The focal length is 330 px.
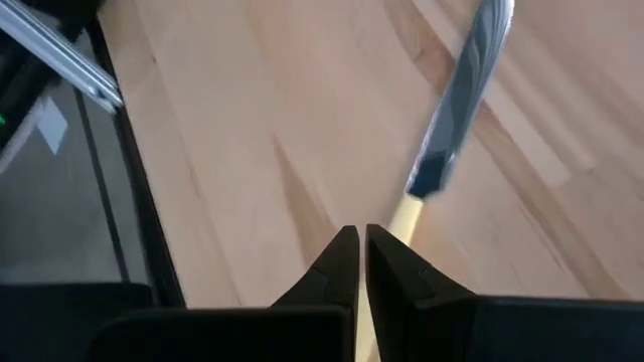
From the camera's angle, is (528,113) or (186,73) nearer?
(528,113)

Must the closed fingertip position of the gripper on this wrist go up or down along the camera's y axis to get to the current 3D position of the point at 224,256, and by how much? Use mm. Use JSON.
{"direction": "down", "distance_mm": 31}

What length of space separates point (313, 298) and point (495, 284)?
107mm

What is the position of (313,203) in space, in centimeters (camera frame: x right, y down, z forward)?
(-0.8, 1.2, 18.3)

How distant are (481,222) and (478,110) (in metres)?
0.049

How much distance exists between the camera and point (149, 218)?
261mm

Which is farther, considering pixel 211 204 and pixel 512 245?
pixel 211 204

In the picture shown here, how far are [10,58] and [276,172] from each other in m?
0.386

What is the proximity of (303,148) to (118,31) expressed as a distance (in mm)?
248

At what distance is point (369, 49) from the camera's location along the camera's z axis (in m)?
0.171

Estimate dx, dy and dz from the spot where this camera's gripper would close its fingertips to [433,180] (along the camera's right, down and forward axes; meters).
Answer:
(0.037, -0.020, 0.039)

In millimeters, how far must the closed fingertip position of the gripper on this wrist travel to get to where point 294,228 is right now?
85

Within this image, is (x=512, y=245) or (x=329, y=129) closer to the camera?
(x=512, y=245)

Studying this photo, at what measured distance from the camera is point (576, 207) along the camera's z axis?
123mm

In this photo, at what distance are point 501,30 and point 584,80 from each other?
38 mm

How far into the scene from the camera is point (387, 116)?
6.43 inches

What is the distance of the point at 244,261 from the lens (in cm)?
20.7

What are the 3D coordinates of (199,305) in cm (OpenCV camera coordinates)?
(-8.9, 8.5, 22.5)

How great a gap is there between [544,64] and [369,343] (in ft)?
0.472

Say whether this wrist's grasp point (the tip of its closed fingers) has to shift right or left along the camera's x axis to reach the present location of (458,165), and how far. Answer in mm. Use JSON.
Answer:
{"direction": "right", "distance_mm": 47}

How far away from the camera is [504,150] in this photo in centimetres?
13.7

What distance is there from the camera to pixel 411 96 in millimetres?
158

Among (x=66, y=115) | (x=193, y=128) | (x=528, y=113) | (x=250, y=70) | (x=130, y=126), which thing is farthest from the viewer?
(x=66, y=115)

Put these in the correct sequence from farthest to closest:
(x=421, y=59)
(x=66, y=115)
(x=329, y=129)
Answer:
1. (x=66, y=115)
2. (x=329, y=129)
3. (x=421, y=59)

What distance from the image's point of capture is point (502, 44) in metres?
0.139

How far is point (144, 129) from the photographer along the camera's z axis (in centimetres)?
27.1

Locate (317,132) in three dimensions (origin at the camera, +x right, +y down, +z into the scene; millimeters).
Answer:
(-6, -28, 184)
